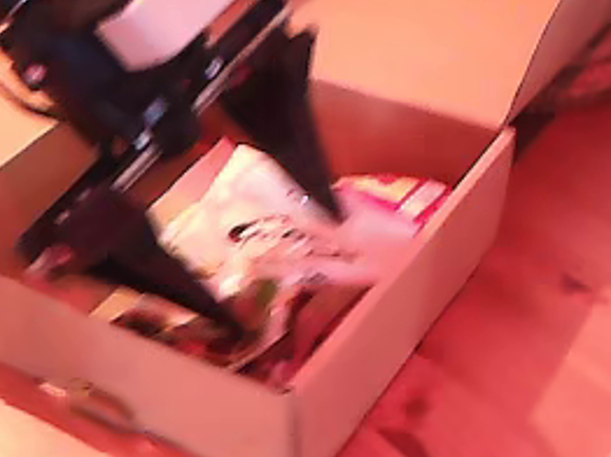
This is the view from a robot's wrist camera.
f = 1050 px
How much distance lies between the surface at (106, 266) and the surface at (85, 297), point to point, in millimeters? Approx. 84 mm.
Depth-wise, the surface at (96, 378) or the surface at (325, 19): which comes first? The surface at (96, 378).
At what distance from the camera does the surface at (106, 266) appear, in millimeters? Approx. 401 mm.
Check whether the distance from the camera to the surface at (460, 222) is below 260 mm. No.
Say which is nearer to the lens: the surface at (85, 297) or the surface at (239, 423). The surface at (239, 423).
Along the viewing direction, how far away is the surface at (598, 78), in millimeters? Approx. 630 mm.
If you stretched a string from the surface at (325, 19) straight to the surface at (598, 78), how long would it be, in millimeters? Approx. 161 mm.
